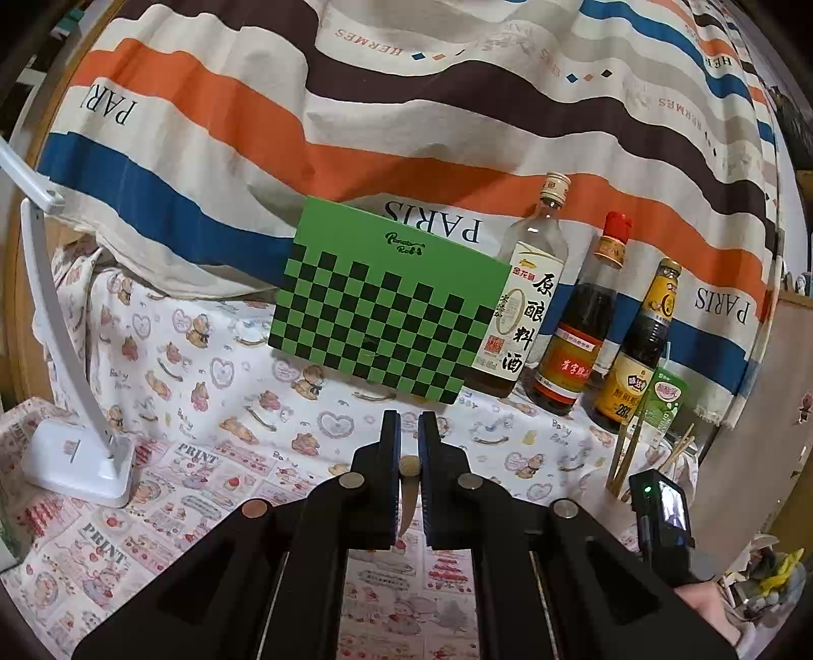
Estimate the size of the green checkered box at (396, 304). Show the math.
Actual size: about 17.2 cm
Endpoints: (286, 268), (484, 334)
Size in pixels = sqrt((484 - 286)^2 + (334 - 268)^2) = 209 px
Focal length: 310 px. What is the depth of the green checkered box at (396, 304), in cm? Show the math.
Distance from the camera = focal length * actual size / size in pixels = 310 * 17.2 / 209 = 25.5 cm
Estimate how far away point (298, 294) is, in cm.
24.3
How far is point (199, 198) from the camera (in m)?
0.246
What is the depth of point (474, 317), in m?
0.250
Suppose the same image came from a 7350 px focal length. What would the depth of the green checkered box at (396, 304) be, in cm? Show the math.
Distance from the camera = focal length * actual size / size in pixels = 7350 * 17.2 / 209 = 604.9 cm
